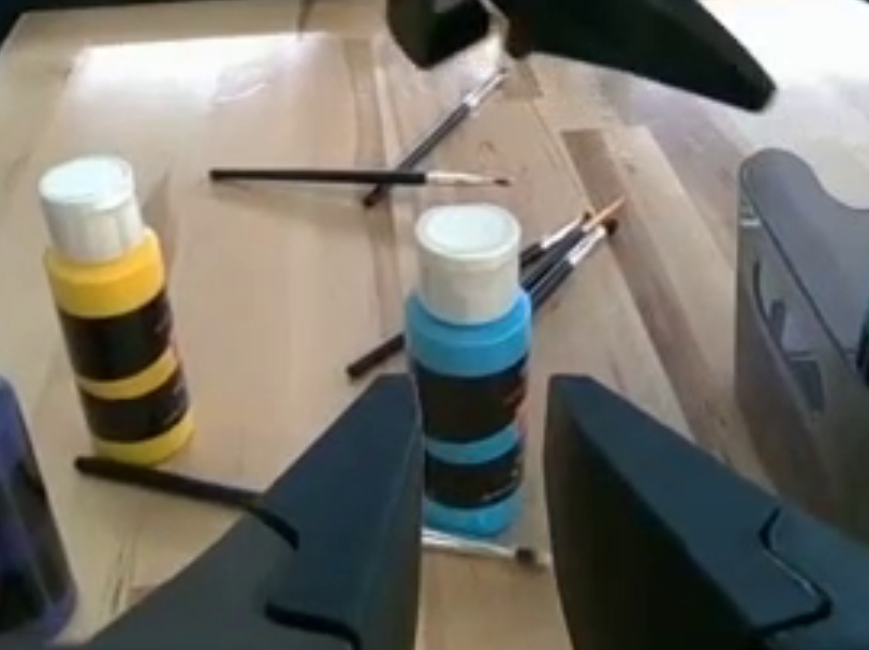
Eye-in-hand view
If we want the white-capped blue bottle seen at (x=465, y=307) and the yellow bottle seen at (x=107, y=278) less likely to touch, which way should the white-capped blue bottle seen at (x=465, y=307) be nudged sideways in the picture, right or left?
right
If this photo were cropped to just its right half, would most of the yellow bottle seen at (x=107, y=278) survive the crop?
no
